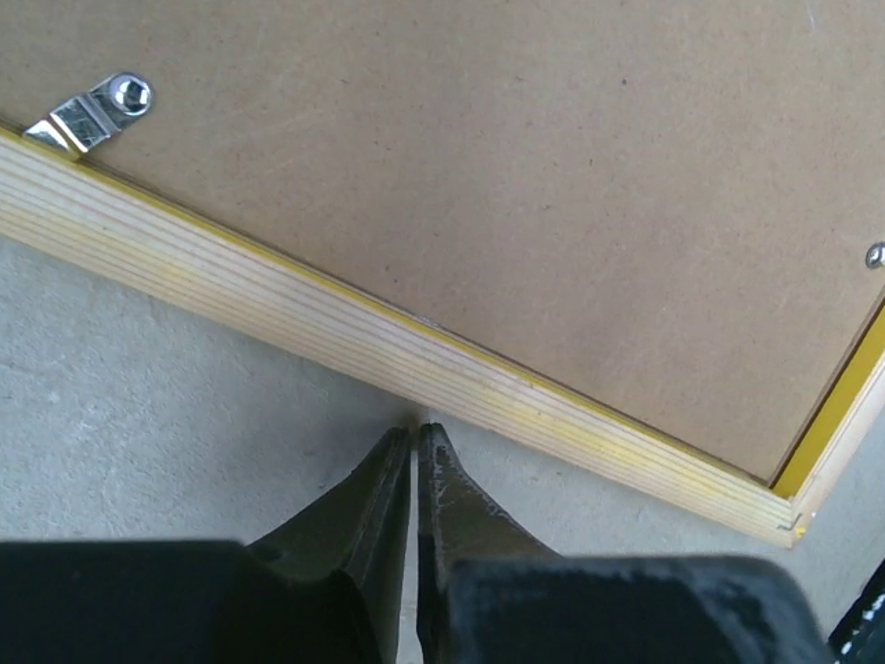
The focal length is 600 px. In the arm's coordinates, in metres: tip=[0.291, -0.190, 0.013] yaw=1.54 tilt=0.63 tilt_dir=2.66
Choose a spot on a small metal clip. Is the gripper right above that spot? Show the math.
Small metal clip: at (94, 116)
Where the gripper would land: (414, 434)
Error right in the image ≈ -0.061 m
Error up in the image ≈ 0.073 m
Image right, in the arm's axes = (cos(yaw), sin(yaw)) = (cos(1.54), sin(1.54)) = (0.031, 1.000)
Image up, in the arm's axes = (-sin(yaw), cos(yaw)) = (-1.000, 0.031)
Move = error right × image right + error up × image up = -0.061 × (0.031, 1.000) + 0.073 × (-1.000, 0.031) = (-0.075, -0.059) m
Target = tip + move = (0.291, -0.190) + (-0.075, -0.059) = (0.216, -0.249) m
Distance to move = √((-0.075)² + (-0.059)²) = 0.095 m
Lined up (within 0.02 m)? 0.095 ≥ 0.02, so no
